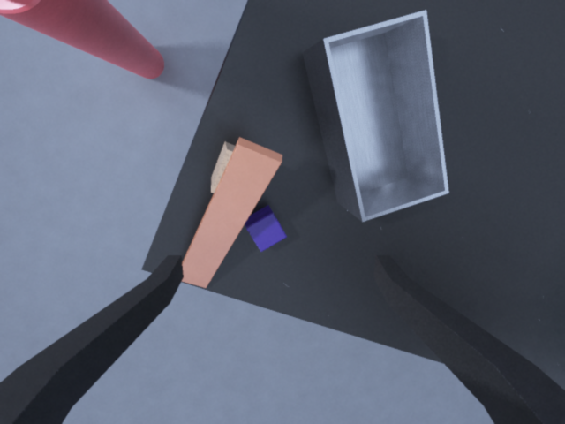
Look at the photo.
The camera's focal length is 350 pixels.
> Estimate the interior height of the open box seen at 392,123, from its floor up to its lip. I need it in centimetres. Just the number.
8.1
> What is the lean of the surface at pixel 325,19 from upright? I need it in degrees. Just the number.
90
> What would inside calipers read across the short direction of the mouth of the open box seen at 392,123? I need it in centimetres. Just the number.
9.7
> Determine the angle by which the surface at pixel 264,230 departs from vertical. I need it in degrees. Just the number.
90
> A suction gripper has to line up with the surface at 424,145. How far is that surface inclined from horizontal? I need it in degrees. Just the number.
90
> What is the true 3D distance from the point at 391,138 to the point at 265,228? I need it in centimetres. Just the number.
20.0
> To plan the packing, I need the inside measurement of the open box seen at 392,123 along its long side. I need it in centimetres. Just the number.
18.2
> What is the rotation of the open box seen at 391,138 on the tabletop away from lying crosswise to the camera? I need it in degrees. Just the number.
74
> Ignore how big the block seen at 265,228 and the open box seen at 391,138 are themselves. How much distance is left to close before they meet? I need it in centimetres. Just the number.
8.1
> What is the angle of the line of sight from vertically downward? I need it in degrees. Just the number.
19
